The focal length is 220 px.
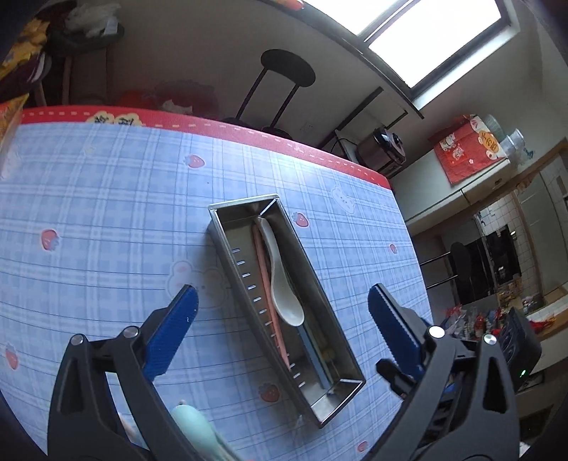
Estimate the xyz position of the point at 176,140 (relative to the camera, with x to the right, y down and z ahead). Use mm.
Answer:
(-159, -129, 277)

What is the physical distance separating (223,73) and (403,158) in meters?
1.096

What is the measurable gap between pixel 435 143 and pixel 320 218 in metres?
1.782

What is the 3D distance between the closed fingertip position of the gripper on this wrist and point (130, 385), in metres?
0.102

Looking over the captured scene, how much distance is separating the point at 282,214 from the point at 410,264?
406mm

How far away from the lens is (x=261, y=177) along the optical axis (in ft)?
1.102

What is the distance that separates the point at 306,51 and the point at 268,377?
1183 millimetres

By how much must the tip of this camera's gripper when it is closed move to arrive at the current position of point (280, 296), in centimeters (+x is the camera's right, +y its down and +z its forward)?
(-0.3, 4.5, 11.7)

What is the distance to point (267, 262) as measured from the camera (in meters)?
0.276

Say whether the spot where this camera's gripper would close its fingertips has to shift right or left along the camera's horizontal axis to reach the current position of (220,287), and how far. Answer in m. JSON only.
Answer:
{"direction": "left", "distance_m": 0.070}

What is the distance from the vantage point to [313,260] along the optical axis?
32.1 centimetres

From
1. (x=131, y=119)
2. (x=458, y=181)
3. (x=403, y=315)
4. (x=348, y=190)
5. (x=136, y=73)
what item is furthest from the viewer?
(x=458, y=181)

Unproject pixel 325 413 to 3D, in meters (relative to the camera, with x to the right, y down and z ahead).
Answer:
(0.050, 0.222, 0.188)

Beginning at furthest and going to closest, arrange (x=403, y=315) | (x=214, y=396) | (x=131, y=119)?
(x=131, y=119), (x=214, y=396), (x=403, y=315)

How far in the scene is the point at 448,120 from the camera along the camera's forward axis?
4.287 feet

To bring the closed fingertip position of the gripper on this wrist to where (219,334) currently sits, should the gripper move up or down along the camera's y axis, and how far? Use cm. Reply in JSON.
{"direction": "down", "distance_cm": 7.9}

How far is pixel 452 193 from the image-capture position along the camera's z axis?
1.322 metres

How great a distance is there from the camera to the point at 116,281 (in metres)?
0.169

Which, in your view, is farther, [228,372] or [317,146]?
[317,146]

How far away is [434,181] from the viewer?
1.450 m

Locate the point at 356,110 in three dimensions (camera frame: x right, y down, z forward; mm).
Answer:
(467, -757, 1210)

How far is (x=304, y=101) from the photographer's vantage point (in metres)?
1.108

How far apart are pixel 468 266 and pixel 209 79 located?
176.0cm

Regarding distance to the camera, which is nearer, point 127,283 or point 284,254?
point 127,283

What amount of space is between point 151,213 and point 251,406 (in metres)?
0.248

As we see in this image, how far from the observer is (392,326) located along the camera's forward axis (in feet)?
0.263

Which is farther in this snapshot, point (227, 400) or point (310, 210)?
point (310, 210)
